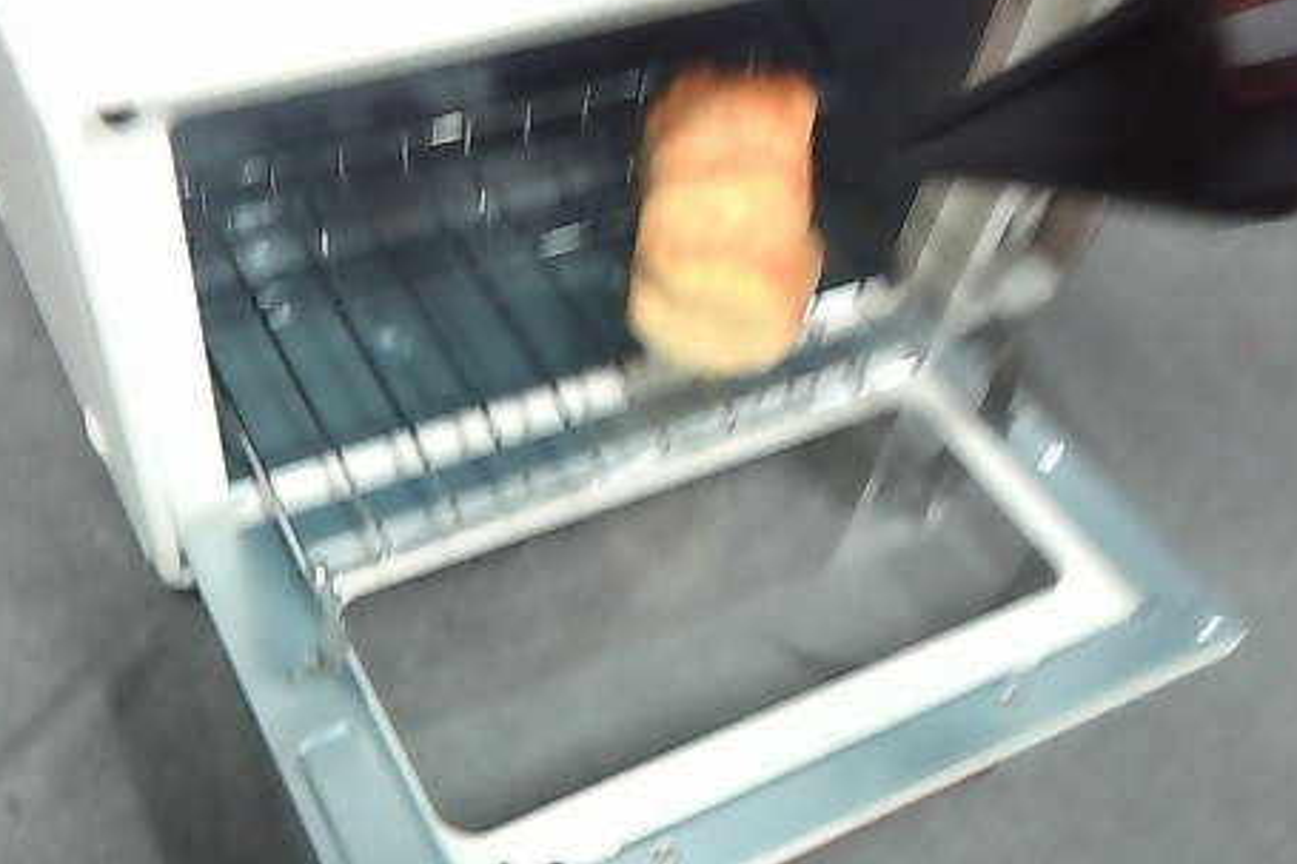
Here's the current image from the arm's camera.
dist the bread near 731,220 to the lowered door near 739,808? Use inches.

That's roughly 6.7 inches.

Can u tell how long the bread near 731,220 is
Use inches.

Around 3.5 inches long.

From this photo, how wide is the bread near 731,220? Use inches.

That'd be about 2.1 inches.

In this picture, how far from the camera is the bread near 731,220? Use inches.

Estimated at 15.0 inches.

